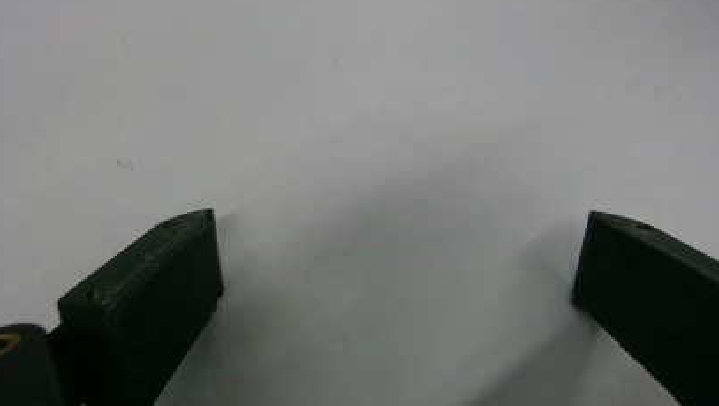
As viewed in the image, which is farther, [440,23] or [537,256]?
[440,23]

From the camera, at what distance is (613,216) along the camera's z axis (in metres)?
0.08

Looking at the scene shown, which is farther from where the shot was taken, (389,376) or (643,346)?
(389,376)

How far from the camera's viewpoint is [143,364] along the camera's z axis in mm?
62

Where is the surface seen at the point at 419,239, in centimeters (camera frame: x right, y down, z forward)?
(1.7, 1.0, 10.7)

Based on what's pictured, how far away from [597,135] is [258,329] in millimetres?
117

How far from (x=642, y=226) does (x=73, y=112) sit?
0.541 feet

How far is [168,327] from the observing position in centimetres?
6.8

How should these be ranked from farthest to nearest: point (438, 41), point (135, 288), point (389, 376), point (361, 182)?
1. point (438, 41)
2. point (361, 182)
3. point (389, 376)
4. point (135, 288)

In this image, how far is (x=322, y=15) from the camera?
0.481 feet

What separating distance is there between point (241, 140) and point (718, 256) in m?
0.14

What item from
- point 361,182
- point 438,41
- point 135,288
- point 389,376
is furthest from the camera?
point 438,41

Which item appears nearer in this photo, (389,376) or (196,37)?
(389,376)

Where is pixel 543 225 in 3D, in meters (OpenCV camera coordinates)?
(0.052, 0.006, 0.108)

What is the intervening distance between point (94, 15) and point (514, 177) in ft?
0.55

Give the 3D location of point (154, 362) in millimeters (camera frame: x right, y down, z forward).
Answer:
(-34, 27, 64)

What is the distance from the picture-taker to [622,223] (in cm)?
7.4

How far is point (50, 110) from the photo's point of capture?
0.13m

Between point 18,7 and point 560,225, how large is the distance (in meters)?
0.21

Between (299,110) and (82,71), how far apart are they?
0.267 feet

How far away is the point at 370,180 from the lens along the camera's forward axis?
0.12 m

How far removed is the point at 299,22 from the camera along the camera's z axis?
145 mm

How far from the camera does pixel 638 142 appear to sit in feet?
0.39
